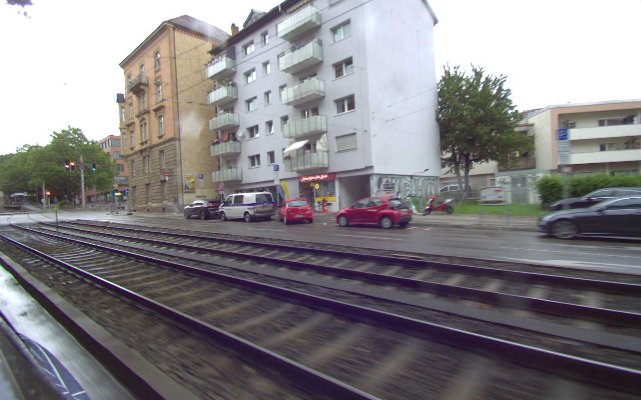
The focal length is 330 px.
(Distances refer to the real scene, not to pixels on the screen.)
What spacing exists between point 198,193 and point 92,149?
188ft

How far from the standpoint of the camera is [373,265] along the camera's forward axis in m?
8.77

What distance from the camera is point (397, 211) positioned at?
16.4 m

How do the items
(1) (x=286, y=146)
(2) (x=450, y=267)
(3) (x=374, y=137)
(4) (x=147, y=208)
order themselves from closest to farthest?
(2) (x=450, y=267)
(3) (x=374, y=137)
(1) (x=286, y=146)
(4) (x=147, y=208)

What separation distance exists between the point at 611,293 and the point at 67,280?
13.4 m

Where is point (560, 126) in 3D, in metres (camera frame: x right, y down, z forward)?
(28.27, -8.08, 38.40)

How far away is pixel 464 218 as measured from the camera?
1990cm

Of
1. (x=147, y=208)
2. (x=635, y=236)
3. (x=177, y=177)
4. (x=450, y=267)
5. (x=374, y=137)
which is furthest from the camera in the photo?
(x=147, y=208)

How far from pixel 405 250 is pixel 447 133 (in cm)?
2363

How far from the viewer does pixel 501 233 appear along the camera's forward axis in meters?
14.4

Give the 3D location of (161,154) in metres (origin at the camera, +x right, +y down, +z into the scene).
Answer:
(-17.30, -4.83, 37.27)

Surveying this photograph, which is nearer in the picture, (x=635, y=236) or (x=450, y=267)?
(x=450, y=267)

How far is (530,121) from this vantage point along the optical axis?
40899 mm

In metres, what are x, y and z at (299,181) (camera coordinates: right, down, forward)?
(-1.34, -1.45, 27.89)

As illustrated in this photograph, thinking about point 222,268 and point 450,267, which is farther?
point 222,268

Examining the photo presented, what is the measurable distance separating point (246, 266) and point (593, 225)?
1092 centimetres

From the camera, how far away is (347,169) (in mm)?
24525

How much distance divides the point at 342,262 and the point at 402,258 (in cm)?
212

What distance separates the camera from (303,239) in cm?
1680

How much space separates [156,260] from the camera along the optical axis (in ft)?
39.9

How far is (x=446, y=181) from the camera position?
46.4 metres

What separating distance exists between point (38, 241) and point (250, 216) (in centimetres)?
1669

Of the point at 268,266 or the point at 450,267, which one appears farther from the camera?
the point at 268,266
